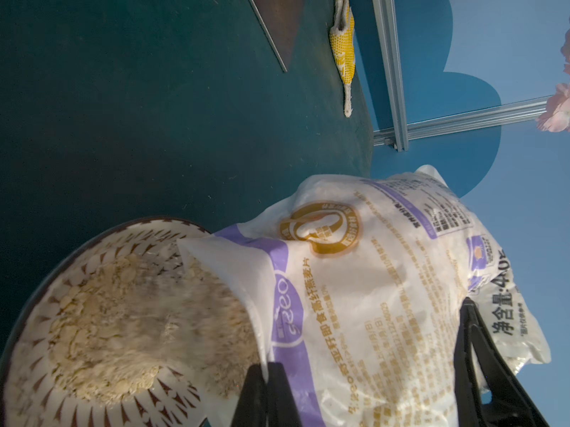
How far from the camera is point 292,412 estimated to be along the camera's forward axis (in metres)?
0.063

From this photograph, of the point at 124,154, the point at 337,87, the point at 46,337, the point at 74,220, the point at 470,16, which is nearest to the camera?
the point at 46,337

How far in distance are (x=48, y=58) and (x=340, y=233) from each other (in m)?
0.162

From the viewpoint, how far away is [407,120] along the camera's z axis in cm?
74.4

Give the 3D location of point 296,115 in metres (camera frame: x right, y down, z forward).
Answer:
(0.015, -0.123, 0.337)

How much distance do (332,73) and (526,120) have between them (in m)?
0.556

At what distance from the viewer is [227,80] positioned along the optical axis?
0.721 feet

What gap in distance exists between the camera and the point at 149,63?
158mm

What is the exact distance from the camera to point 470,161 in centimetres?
68.3

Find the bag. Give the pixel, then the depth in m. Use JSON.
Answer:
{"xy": [375, 296], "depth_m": 0.101}

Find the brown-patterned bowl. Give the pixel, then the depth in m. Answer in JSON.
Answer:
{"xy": [29, 344], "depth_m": 0.072}

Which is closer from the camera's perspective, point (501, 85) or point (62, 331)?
point (62, 331)

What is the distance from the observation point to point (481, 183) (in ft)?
2.167

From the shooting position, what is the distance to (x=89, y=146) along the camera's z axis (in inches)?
5.03

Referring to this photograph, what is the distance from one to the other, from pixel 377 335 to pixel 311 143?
0.319 metres

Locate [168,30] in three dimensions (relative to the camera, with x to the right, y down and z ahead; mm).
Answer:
(-82, -119, 170)

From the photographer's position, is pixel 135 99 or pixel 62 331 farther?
pixel 135 99

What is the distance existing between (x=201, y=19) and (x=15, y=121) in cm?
14.9

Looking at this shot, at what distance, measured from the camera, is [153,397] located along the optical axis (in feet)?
0.410
